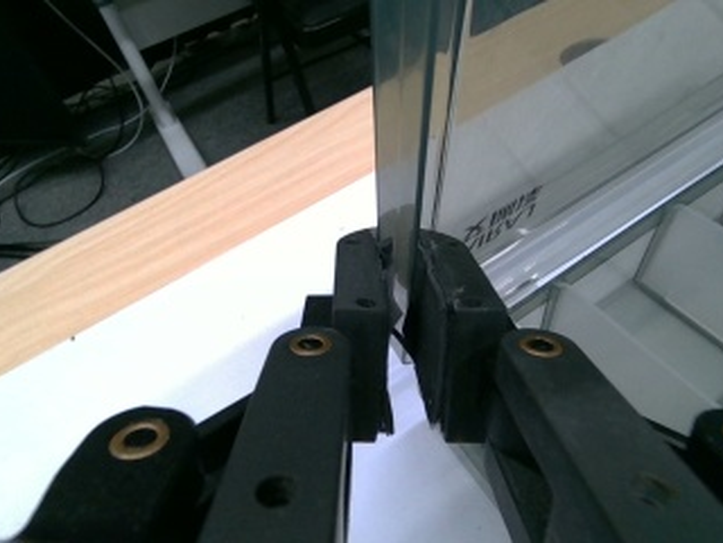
[INFO] larger camera distance the point at (145,80) or the point at (213,59): The point at (213,59).
[INFO] line length the point at (218,462) to the point at (93,290): 0.23m.
[INFO] distance camera to the point at (62,213): 1.33m.
